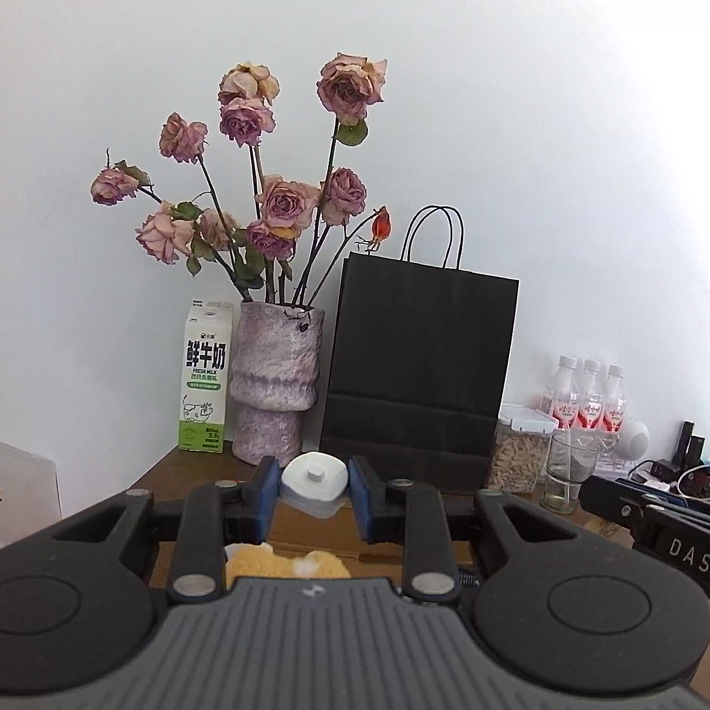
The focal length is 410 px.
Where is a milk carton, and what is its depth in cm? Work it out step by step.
Position in the image: (204, 376)
Endpoints: (199, 451), (210, 301)
Size in the image = √((210 − 199)² + (451 − 301)²) = 150 px
Physical size ≈ 23.6 cm
Depth = focal length × physical size / size in the image = 410 × 23.6 / 150 = 64.5 cm
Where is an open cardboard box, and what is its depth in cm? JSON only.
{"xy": [318, 533], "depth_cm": 39.2}
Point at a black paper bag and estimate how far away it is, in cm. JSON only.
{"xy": [420, 366], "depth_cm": 56.6}
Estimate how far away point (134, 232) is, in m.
0.68
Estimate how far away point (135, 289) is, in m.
0.69
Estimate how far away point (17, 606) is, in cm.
4.3
